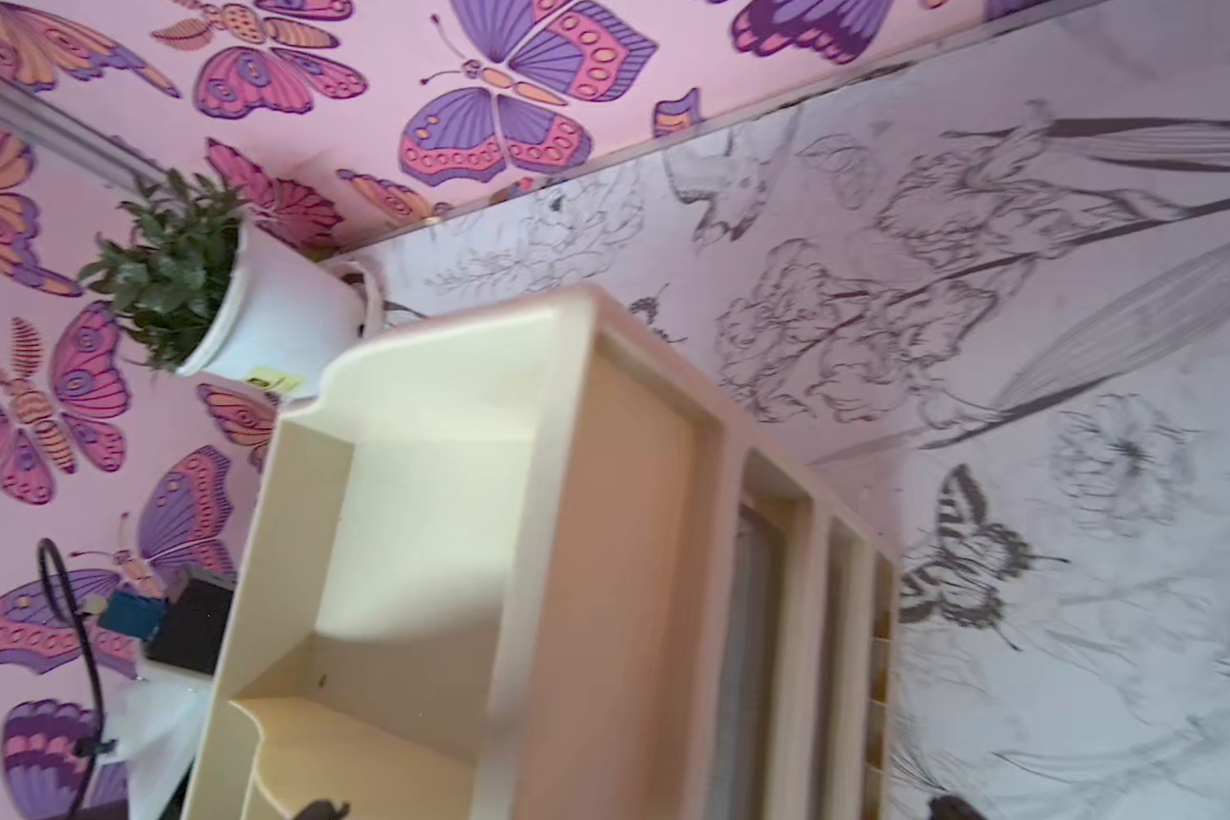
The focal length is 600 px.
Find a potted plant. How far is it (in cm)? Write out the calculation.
Pixel: (228, 308)
Edge pixels: (156, 368), (270, 235)
Size in pixels = √((270 - 156)² + (368 - 235)²) = 175 px
Actual size ≈ 15.6 cm
Distance from the camera = focal length · actual size / size in pixels = 600 · 15.6 / 175 = 53.5 cm
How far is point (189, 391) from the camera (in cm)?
73.0
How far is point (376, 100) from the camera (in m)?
0.530
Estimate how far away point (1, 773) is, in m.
0.603
